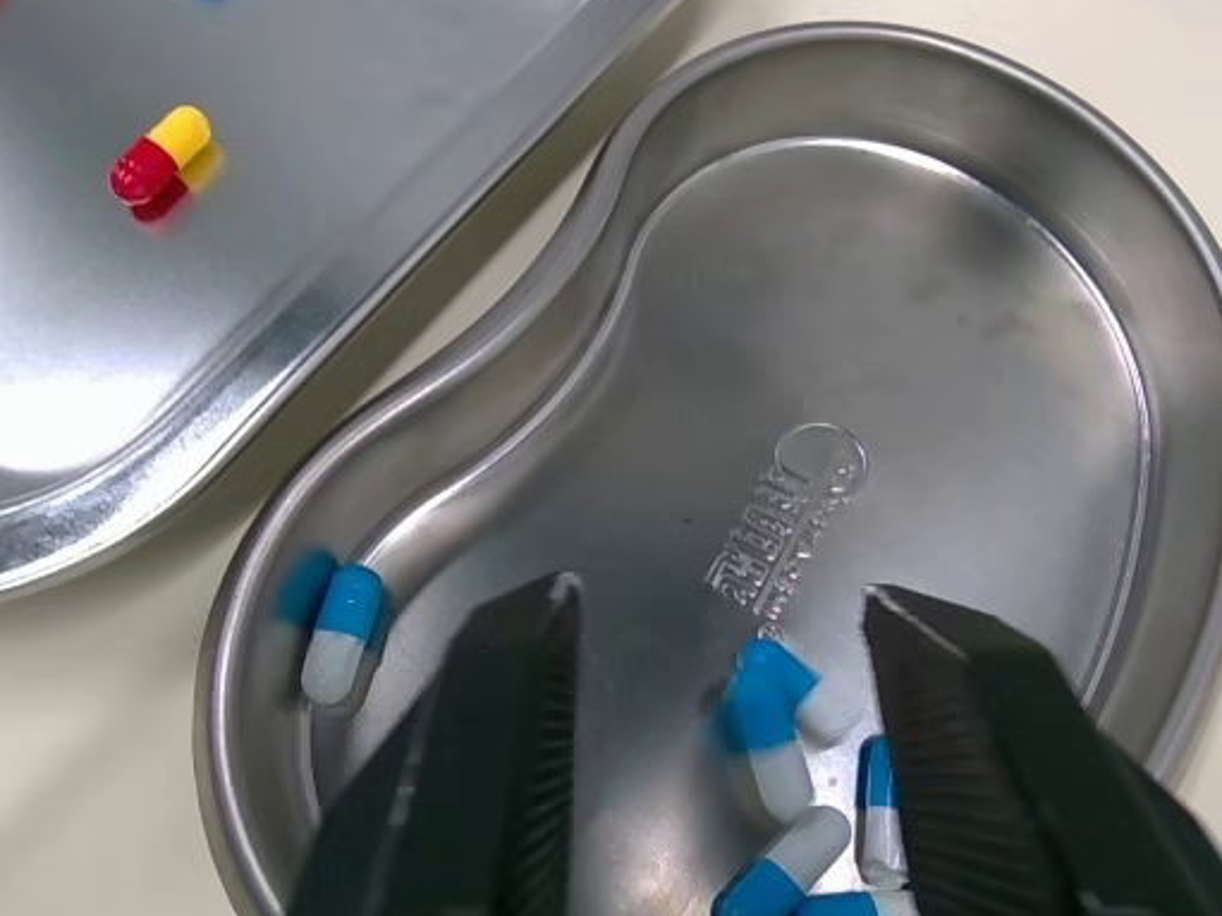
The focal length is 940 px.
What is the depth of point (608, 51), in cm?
16.7
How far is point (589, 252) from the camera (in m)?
0.15
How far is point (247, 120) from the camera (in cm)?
17.7
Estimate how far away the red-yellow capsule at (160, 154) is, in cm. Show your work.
Physical size: about 2.1 cm
Edge pixels: (118, 197), (201, 115)
Size in pixels = sqrt((201 - 118)^2 + (197 - 115)^2) = 117 px
Depth = focal length * physical size / size in pixels = 940 * 2.1 / 117 = 16.9 cm
